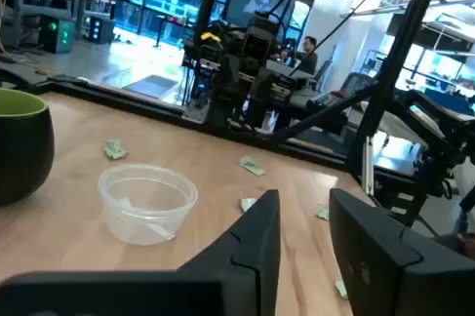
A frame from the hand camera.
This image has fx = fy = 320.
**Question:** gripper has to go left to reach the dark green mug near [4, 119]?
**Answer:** yes

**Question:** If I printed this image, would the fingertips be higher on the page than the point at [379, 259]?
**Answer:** yes

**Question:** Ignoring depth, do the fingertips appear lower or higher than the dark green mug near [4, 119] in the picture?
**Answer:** lower

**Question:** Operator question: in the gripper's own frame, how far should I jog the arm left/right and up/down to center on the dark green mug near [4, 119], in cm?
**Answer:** 25.8 cm left / 2.2 cm down

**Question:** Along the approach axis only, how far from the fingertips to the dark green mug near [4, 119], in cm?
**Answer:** 18.1 cm

